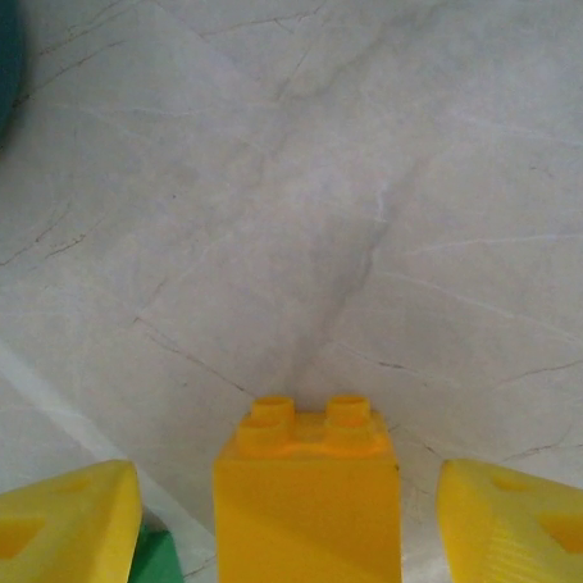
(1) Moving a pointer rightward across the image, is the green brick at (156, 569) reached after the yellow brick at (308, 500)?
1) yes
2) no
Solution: 2) no
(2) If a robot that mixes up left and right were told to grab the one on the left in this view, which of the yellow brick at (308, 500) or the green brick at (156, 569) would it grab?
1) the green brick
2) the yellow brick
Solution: 2) the yellow brick
